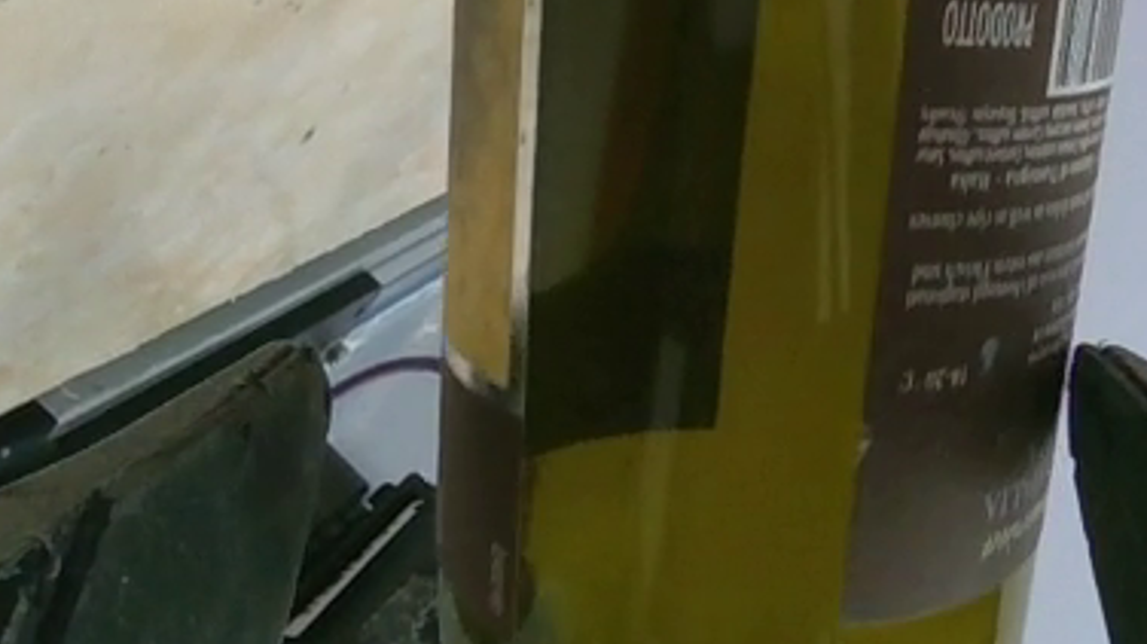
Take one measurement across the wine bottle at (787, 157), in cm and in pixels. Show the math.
Physical size ≈ 6.2 cm
Endpoints: (454, 135), (1093, 178)
Size in the image = √((1093 − 454)² + (178 − 135)²) = 640 px
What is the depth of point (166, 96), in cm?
26.5
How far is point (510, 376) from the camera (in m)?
0.125
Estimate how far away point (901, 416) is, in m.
0.122
